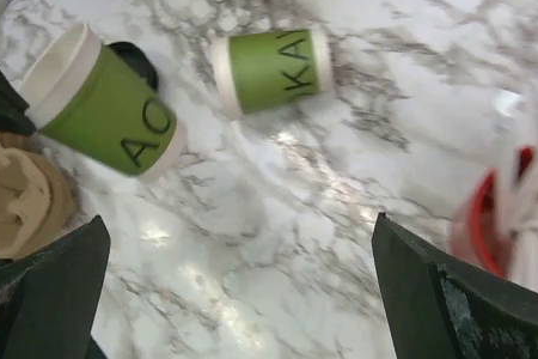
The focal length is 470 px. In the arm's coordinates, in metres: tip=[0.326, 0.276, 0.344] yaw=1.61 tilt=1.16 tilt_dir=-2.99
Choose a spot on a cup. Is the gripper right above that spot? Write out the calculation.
Cup: at (91, 104)
Going straight down, the gripper lands at: (341, 276)
Error right in the picture: about -0.140 m
Error up in the picture: about 0.108 m
Picture right, in the arm's axes = (cos(yaw), sin(yaw)) = (cos(1.61), sin(1.61)) = (-0.039, 0.999)
Picture up, in the arm's axes = (-sin(yaw), cos(yaw)) = (-0.999, -0.039)
Move = error right * picture right + error up * picture up = -0.140 * (-0.039, 0.999) + 0.108 * (-0.999, -0.039) = (-0.102, -0.144) m
Goal = tip + move = (0.326, 0.276) + (-0.102, -0.144) = (0.224, 0.132) m
Distance to move = sqrt((-0.102)^2 + (-0.144)^2) = 0.176 m
Lined up (within 0.02 m)? 0.176 >= 0.02, so no
